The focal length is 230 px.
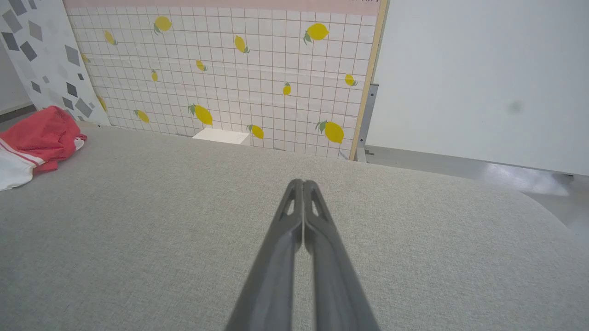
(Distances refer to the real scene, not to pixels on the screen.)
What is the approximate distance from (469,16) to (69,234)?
1243mm

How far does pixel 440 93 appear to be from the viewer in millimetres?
962

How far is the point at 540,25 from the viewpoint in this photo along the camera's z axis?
0.766 metres

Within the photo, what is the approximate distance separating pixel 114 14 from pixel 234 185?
3.392 feet

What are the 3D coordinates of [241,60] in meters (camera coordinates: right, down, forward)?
(-0.205, -0.405, 0.871)

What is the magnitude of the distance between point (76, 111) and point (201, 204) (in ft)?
4.684

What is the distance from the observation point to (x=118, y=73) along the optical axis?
1.007m

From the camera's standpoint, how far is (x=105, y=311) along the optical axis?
0.202 m

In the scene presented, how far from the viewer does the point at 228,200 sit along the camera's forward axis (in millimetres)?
326

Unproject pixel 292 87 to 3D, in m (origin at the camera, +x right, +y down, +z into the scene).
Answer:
(-0.009, -0.306, 0.889)

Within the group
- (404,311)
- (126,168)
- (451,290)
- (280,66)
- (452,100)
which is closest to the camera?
(404,311)

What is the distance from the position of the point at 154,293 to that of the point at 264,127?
0.844 m

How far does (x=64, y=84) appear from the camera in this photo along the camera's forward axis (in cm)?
110.8

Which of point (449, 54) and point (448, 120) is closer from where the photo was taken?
point (449, 54)

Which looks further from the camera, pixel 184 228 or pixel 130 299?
pixel 184 228

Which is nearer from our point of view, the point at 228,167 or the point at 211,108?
the point at 228,167

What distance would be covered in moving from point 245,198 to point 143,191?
0.503 ft

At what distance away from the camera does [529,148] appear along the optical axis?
1.002 meters

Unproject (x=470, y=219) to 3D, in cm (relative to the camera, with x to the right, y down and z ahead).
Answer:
(25.9, 8.1, 32.8)

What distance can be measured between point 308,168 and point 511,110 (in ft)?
3.506

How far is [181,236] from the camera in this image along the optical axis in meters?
0.270

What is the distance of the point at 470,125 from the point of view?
39.57 inches

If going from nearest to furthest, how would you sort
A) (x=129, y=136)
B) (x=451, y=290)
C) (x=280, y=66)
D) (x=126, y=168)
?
1. (x=451, y=290)
2. (x=126, y=168)
3. (x=129, y=136)
4. (x=280, y=66)
